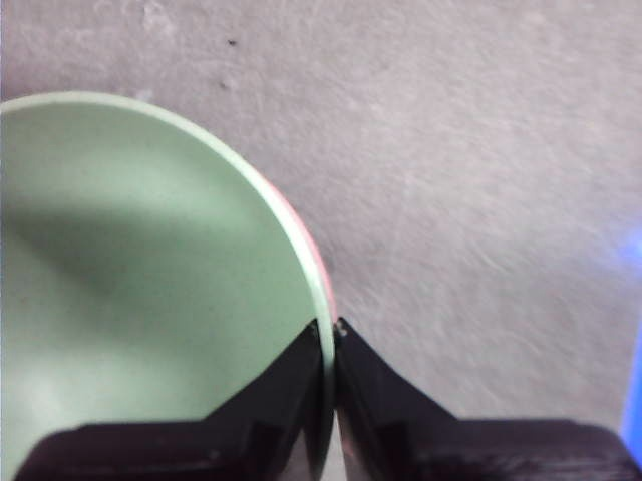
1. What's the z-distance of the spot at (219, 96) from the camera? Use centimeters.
25.6 cm
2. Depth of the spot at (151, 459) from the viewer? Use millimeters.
52 mm
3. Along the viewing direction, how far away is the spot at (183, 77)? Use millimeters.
256 mm
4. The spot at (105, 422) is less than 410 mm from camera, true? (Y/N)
Y
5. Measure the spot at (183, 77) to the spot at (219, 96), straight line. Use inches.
0.9 in
